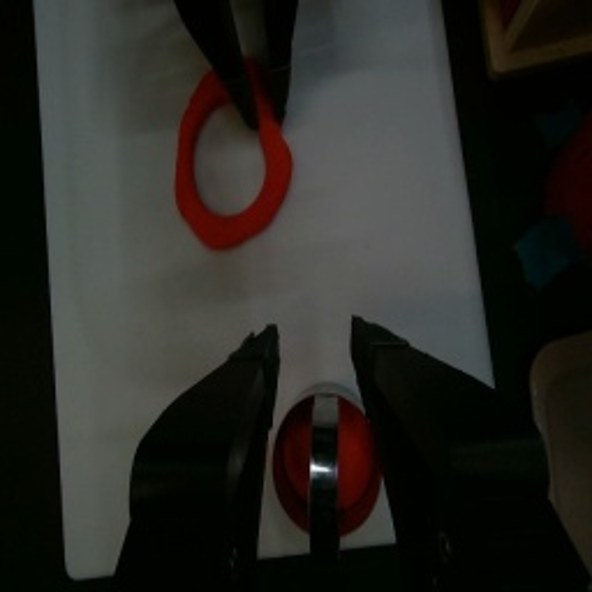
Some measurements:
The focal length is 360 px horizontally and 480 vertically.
Prompt: Which has more distance from the camera: the spot at <255, 391> or the spot at <35, 33>? Use a full sentence.
Response: Between the spot at <35, 33> and the spot at <255, 391>, the greater distance from the camera belongs to the spot at <35, 33>.

Prompt: Of the spot at <45, 26> and the spot at <440, 223>, which has the smaller depth? Use a full sentence.
Response: Between the spot at <45, 26> and the spot at <440, 223>, the lens is nearest to the spot at <440, 223>.

Prompt: Depth of the spot at <405, 313> minus depth of the spot at <151, 461>? Use a full sentence.
Response: The depth of the spot at <405, 313> exceeds that of the spot at <151, 461> by 12.2 centimeters.

Prompt: Depth to the spot at <181, 116>, please. Use a full sentence.
Response: From where the picture was taken, the spot at <181, 116> is about 21.7 centimeters away.

Prompt: Let me check the distance from the spot at <45, 26> to the spot at <440, 223>. Use a full sentence.
Response: Going straight from the spot at <45, 26> to the spot at <440, 223> covers 26.3 centimeters.

